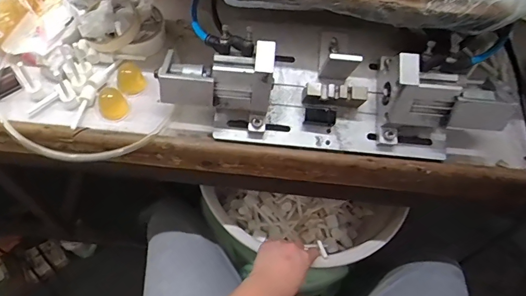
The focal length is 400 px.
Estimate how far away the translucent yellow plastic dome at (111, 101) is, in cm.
52.1
